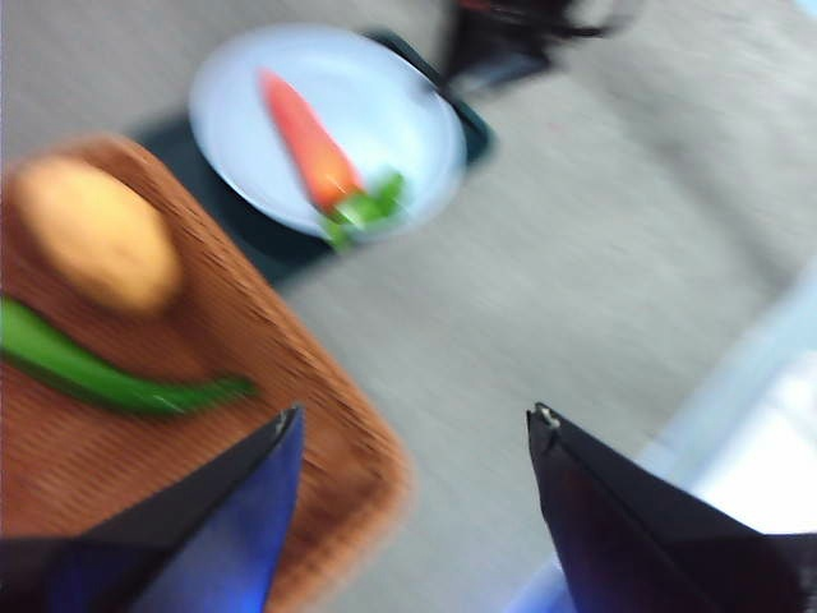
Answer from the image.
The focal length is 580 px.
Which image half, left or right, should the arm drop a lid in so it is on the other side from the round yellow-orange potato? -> right
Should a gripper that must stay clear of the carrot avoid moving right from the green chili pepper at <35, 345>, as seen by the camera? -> yes
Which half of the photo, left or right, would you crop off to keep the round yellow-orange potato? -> right
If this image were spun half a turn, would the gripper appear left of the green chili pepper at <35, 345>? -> yes
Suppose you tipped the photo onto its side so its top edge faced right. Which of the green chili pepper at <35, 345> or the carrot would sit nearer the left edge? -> the green chili pepper
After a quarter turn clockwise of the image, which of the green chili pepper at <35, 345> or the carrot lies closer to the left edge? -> the green chili pepper
